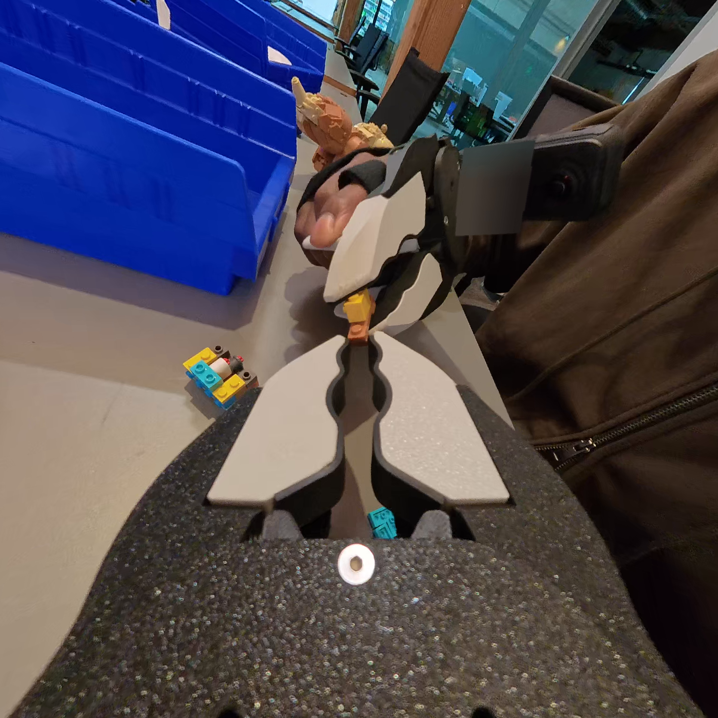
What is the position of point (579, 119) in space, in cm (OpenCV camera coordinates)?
(50.6, -55.0, 69.0)

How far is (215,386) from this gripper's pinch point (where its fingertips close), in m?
0.08

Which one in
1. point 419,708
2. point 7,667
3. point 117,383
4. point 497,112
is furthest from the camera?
point 497,112

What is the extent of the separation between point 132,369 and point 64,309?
0.192 feet

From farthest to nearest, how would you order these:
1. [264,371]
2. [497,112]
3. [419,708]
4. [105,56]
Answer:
[497,112]
[105,56]
[264,371]
[419,708]

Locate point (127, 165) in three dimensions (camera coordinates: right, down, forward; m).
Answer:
(-0.122, -0.102, 0.158)

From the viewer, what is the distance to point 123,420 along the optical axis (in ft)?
0.51

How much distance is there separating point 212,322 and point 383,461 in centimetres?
18.9

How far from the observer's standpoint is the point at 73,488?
5.19 inches

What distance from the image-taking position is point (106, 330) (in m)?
0.18

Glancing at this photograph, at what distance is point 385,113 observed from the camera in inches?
39.37

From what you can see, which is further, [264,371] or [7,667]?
[264,371]

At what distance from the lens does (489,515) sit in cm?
6.1

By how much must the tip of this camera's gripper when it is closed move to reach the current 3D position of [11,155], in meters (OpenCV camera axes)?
(-0.179, -0.096, 0.012)

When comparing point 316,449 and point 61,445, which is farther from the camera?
point 61,445

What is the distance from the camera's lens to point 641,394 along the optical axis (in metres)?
0.22

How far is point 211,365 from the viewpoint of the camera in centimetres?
16.5

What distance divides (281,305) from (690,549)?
0.32 metres

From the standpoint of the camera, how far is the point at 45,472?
132 mm

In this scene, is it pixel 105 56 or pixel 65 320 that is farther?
pixel 105 56

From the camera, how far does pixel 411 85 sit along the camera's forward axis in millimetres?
896

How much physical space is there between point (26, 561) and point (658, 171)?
0.45m

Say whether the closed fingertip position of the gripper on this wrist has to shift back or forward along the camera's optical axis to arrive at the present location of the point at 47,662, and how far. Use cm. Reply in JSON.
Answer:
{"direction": "back", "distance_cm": 4.3}

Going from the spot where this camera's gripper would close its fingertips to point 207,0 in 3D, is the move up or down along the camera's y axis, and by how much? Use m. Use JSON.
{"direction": "up", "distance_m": 0.646}

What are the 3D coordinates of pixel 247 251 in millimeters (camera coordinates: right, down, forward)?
(-73, -71, 199)

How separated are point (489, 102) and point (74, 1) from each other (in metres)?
5.49

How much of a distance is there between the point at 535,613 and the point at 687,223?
0.31m
